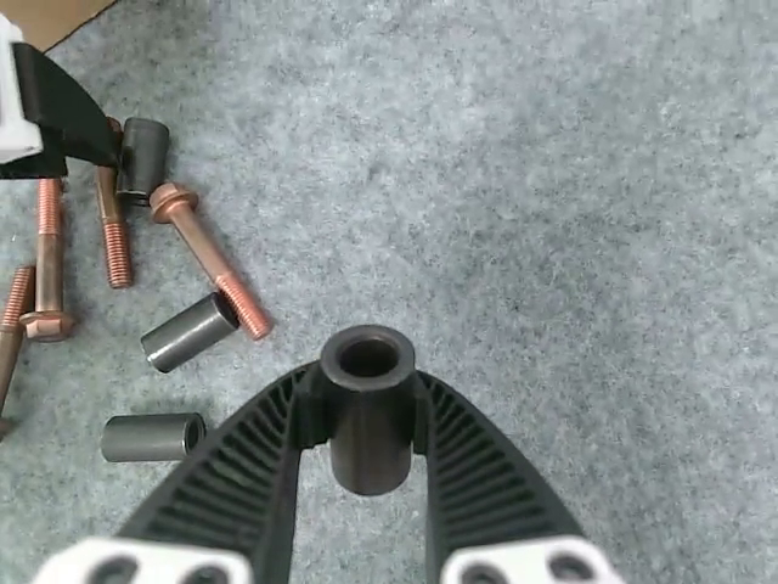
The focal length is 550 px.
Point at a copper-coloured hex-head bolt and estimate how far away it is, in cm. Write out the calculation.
Position in the image: (174, 203)
Opposite edges: (158, 187), (271, 324)
Apparent size = √((271 − 158)² + (324 − 187)²) = 178 px
Actual size ≈ 7.3 cm
Distance = focal length × actual size / apparent size = 550 × 7.3 / 178 = 22.6 cm
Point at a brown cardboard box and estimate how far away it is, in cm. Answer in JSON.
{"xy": [46, 21], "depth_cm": 25.0}
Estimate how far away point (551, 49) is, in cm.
23.7
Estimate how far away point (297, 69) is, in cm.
24.8
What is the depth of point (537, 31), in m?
0.239
